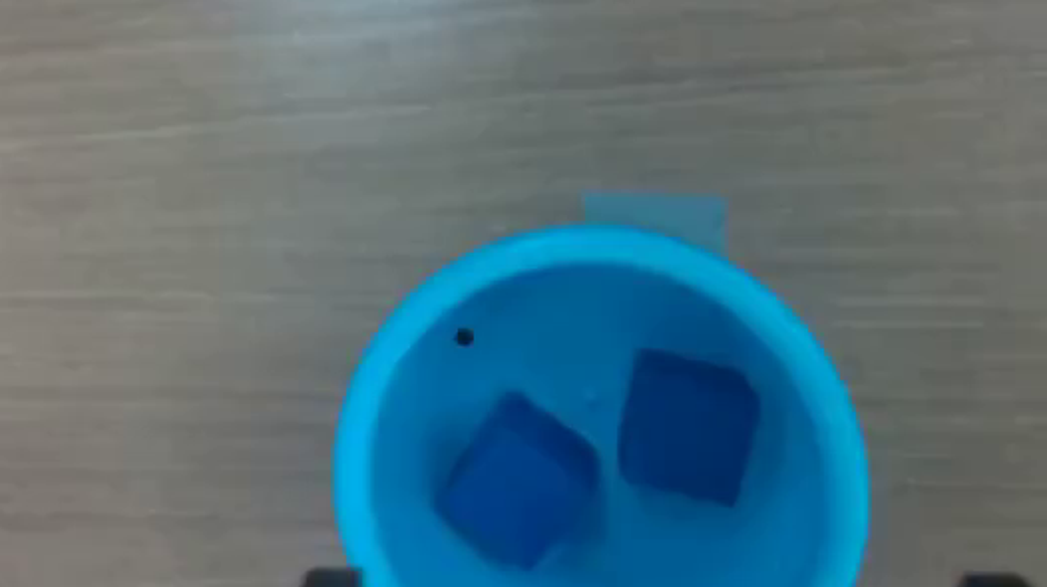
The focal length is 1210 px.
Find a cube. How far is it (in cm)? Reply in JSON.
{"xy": [518, 492], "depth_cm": 27.9}
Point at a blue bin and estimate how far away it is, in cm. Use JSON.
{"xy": [663, 578], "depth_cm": 28.0}
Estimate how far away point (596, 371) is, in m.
0.299
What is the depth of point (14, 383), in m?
0.325
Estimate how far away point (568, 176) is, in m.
0.298
